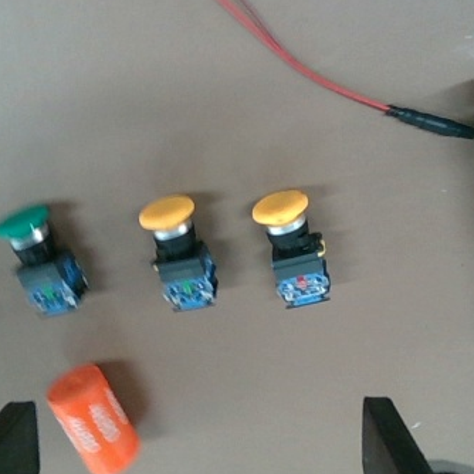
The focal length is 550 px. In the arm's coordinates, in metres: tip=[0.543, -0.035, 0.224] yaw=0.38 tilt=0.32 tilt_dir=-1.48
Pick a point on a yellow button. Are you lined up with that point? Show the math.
Yellow button: at (169, 212)
Where the gripper would land: (255, 160)
Offset right in the image ≈ -0.056 m
Offset up in the image ≈ -0.028 m
Image right, in the arm's axes = (cos(yaw), sin(yaw)) = (cos(0.38), sin(0.38)) = (0.929, 0.371)
Image up, in the arm's axes = (-sin(yaw), cos(yaw)) = (-0.371, 0.929)
Move = offset right × image right + offset up × image up = -0.056 × (0.929, 0.371) + (-0.028) × (-0.371, 0.929) = (-0.042, -0.047) m
New position = tip + move = (0.543, -0.035) + (-0.042, -0.047) = (0.501, -0.082) m
Length of the move = √((-0.042)² + (-0.047)²) = 0.063 m
Lined up (within 0.02 m)? 0.063 ≥ 0.02, so no
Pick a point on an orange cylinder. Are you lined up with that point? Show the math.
Orange cylinder: at (84, 403)
Where the gripper would land: (255, 160)
Offset right in the image ≈ -0.131 m
Offset up in the image ≈ -0.185 m
Image right, in the arm's axes = (cos(yaw), sin(yaw)) = (cos(0.38), sin(0.38)) = (0.929, 0.371)
Image up, in the arm's axes = (-sin(yaw), cos(yaw)) = (-0.371, 0.929)
Move = offset right × image right + offset up × image up = -0.131 × (0.929, 0.371) + (-0.185) × (-0.371, 0.929) = (-0.053, -0.220) m
New position = tip + move = (0.543, -0.035) + (-0.053, -0.220) = (0.490, -0.255) m
Length of the move = √((-0.053)² + (-0.220)²) = 0.226 m
Lined up (within 0.02 m)? 0.226 ≥ 0.02, so no
